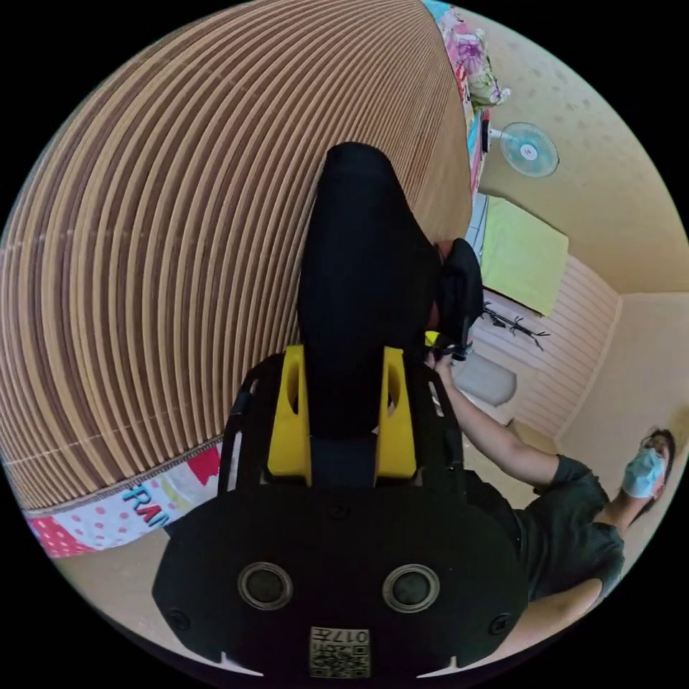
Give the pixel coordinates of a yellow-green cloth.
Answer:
(524, 262)

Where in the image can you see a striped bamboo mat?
(143, 251)

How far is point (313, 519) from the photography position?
4.3 cm

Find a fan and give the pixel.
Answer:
(527, 149)

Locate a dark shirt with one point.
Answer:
(567, 531)

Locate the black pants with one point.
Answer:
[355, 251]

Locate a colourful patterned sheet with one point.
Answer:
[129, 506]
